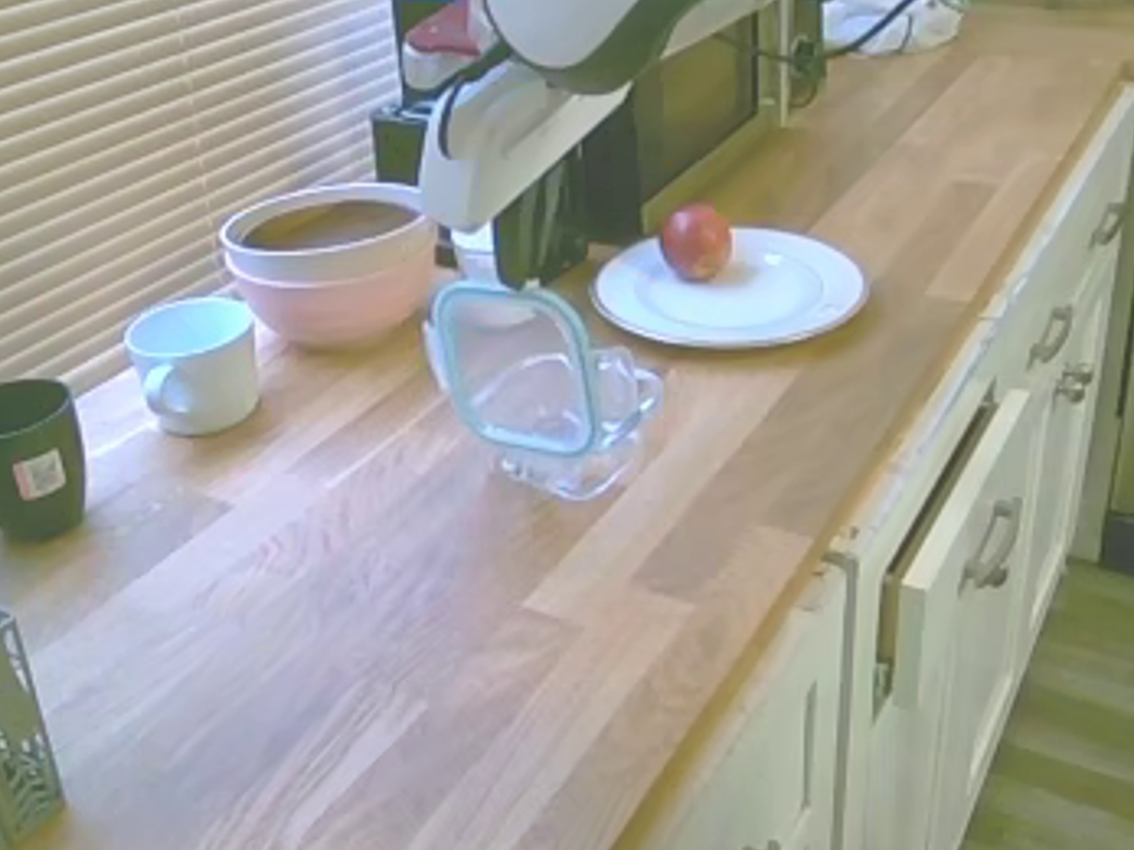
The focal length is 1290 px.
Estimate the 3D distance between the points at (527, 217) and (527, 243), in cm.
2.3
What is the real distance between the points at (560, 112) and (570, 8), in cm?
20.8
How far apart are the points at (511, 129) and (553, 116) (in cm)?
4.6
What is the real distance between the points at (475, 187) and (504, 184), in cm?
3.4
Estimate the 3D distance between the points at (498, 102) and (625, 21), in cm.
15.7
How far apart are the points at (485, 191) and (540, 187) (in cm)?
9.2
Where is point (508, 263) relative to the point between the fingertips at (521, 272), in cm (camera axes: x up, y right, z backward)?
0.6, -0.8, 1.2
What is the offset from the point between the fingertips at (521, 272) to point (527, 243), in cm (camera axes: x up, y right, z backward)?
1.7, 0.5, 3.7
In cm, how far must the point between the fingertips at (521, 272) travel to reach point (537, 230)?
4.3
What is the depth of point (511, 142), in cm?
70.8
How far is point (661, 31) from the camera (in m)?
0.534
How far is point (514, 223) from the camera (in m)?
0.797
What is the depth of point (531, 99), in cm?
70.1
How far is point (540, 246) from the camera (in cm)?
82.4
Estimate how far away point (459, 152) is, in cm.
67.8
